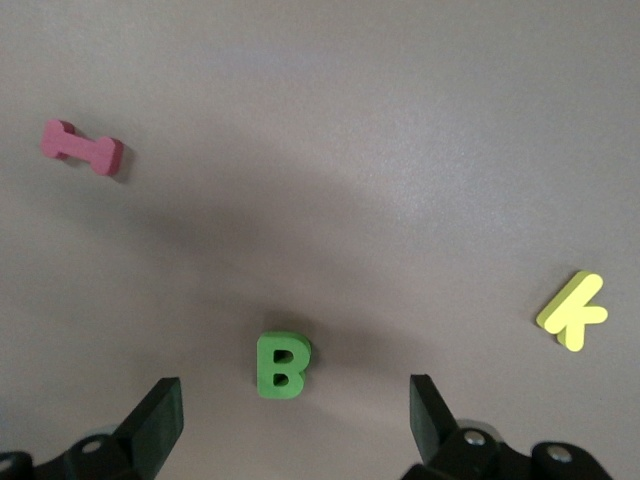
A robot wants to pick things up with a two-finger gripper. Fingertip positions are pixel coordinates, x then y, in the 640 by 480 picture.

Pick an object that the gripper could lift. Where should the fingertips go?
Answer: [[539, 279], [608, 337]]

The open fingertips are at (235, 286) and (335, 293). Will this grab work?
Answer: No

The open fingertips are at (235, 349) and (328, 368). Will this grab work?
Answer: Yes

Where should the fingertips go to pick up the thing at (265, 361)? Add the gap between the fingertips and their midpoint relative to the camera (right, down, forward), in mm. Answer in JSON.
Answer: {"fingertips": [[236, 360], [333, 363]], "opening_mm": 47, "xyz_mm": [-18, 58, 186]}

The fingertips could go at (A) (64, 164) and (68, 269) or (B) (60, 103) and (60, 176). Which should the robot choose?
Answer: B

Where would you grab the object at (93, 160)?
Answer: [[13, 143], [159, 154]]

